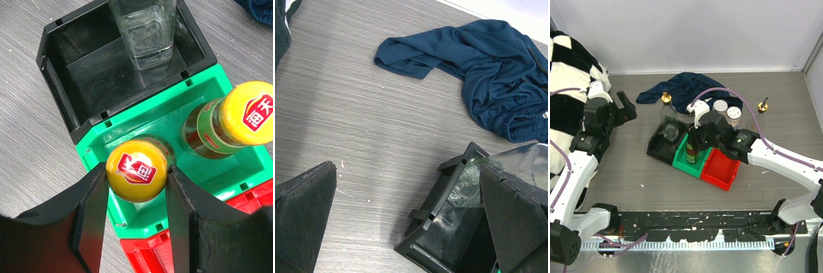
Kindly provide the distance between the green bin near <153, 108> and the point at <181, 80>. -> 0.039 metres
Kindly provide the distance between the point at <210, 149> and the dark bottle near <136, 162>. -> 0.081 metres
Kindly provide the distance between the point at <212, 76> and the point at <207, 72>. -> 0.006 metres
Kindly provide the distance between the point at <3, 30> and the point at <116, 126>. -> 0.246 metres
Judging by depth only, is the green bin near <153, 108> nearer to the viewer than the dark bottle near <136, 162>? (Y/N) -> N
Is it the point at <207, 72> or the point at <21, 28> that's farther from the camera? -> The point at <21, 28>
